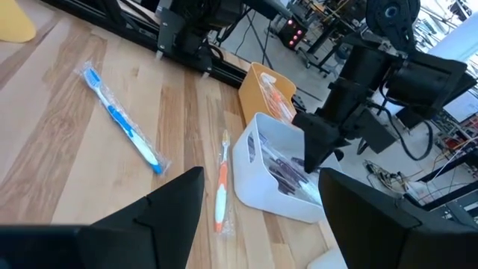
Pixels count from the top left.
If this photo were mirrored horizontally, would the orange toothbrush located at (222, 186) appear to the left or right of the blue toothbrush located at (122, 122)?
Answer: left
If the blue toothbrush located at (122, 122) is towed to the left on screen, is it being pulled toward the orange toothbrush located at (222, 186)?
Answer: no
